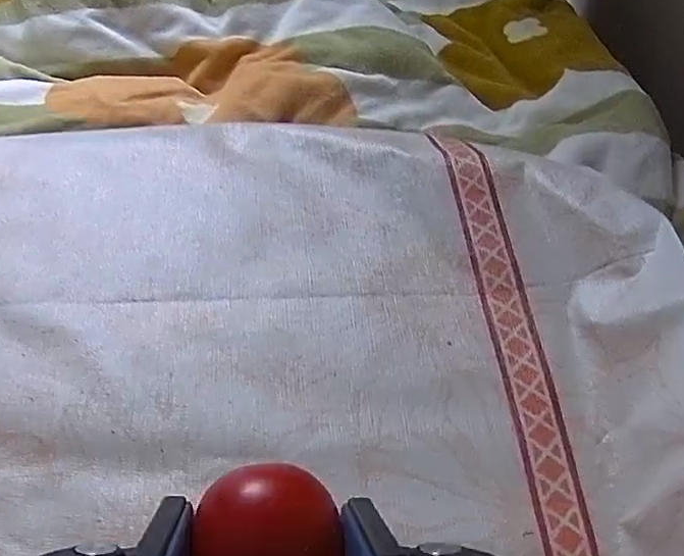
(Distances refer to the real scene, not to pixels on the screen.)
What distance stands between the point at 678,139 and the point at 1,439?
938 mm

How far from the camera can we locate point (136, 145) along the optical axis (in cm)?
34.3

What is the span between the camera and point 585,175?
319 mm

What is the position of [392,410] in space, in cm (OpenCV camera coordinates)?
(1.7, 4.2, 24.3)

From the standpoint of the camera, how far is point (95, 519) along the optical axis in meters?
0.20

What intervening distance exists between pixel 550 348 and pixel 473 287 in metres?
0.04

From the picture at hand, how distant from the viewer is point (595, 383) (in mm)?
254

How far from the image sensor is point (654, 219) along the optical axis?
0.29m

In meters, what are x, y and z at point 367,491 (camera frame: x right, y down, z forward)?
(0.008, 0.063, 0.222)

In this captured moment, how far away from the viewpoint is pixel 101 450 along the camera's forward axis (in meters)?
0.22

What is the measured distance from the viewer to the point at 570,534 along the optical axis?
21.5 centimetres

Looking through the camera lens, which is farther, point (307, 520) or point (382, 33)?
point (382, 33)

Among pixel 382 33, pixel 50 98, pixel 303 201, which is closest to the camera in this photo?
pixel 303 201

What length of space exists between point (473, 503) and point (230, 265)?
127 millimetres

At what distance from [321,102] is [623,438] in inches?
19.84

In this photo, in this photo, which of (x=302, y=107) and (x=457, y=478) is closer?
(x=457, y=478)

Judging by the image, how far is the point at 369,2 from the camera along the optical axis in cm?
79.0

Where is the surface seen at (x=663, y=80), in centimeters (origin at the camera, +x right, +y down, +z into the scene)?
(43.8, -27.2, 94.5)

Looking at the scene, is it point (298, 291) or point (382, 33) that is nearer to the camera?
point (298, 291)

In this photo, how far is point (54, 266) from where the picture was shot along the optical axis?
0.28 m

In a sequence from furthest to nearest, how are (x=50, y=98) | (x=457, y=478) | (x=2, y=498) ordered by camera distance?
(x=50, y=98)
(x=457, y=478)
(x=2, y=498)

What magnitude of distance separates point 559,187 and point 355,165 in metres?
0.09

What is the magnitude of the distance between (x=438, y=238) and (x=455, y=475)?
0.352ft
